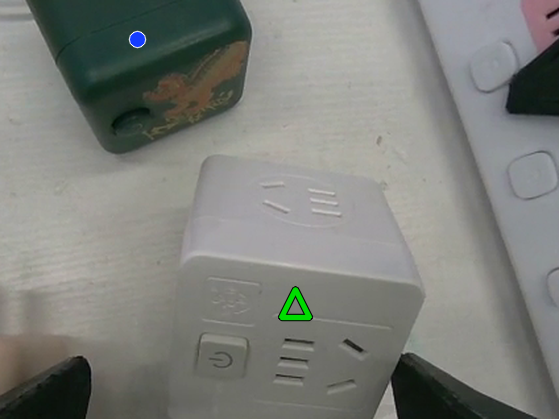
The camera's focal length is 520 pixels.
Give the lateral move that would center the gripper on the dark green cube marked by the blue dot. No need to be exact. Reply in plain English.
Seen from the wrist camera, the dark green cube marked by the blue dot is offset from the fingertips by 1 inch to the left.

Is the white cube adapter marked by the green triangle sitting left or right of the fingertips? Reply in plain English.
Compared with the jaws, the white cube adapter marked by the green triangle is off to the right.

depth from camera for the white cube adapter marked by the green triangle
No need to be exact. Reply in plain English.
From the look of it, the white cube adapter marked by the green triangle is 5 inches from the camera.

